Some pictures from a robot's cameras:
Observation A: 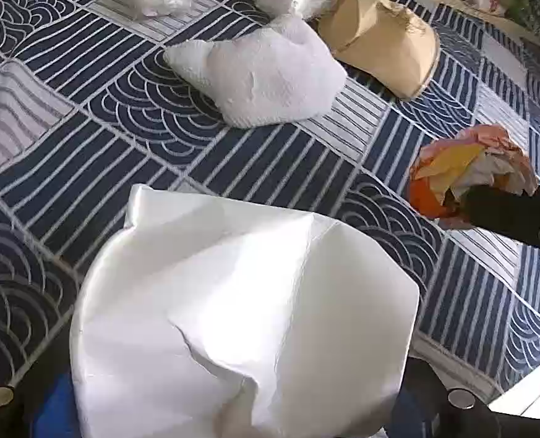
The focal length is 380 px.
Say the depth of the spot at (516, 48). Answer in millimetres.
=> 447 mm
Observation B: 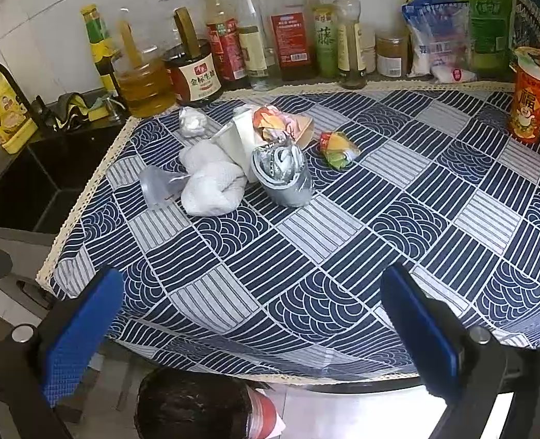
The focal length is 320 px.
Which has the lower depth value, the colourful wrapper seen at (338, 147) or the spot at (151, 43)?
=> The colourful wrapper seen at (338, 147)
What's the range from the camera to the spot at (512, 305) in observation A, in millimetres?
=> 232 mm
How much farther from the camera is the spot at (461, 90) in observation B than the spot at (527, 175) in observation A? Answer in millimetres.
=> 333 mm
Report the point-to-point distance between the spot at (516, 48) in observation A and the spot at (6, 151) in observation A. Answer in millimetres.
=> 627 mm
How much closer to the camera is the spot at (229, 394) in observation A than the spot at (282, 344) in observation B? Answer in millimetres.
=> 241 mm
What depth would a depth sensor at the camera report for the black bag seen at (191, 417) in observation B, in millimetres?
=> 619 mm
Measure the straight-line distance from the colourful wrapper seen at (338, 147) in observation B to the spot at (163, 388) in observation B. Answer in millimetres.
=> 608 mm
